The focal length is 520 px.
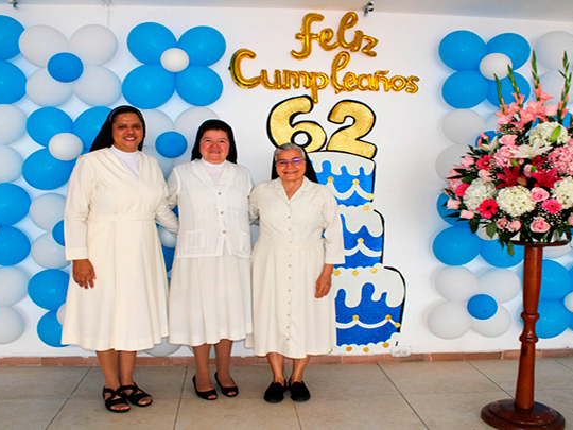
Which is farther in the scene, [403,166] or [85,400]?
[403,166]

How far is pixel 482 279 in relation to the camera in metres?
3.78

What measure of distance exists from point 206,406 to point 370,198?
1.81 m

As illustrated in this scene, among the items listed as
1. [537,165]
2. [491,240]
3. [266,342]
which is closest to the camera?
[537,165]

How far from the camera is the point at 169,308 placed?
3.13m

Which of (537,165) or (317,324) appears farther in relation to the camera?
(317,324)

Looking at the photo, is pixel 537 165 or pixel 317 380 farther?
pixel 317 380

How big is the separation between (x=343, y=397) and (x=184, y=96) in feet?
7.23

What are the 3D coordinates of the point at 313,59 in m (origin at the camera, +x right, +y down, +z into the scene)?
(0.19, -1.11, 3.73)

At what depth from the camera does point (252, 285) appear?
3.21 meters

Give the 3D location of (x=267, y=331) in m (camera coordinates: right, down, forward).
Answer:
(-0.11, 0.70, 3.14)

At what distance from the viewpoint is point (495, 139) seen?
2.84 m

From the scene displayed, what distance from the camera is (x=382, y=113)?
3.79 metres

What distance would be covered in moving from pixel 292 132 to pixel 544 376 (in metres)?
2.43

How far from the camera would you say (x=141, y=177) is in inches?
119

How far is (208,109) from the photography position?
3.56 metres

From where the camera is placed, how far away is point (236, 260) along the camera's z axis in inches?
123

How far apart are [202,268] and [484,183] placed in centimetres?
165

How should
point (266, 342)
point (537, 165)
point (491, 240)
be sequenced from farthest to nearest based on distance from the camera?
point (491, 240)
point (266, 342)
point (537, 165)

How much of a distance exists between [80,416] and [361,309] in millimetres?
1975

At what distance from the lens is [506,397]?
3.25 meters

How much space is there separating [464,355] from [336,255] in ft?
4.94

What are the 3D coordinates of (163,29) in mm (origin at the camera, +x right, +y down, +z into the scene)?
(-811, -1229, 3452)
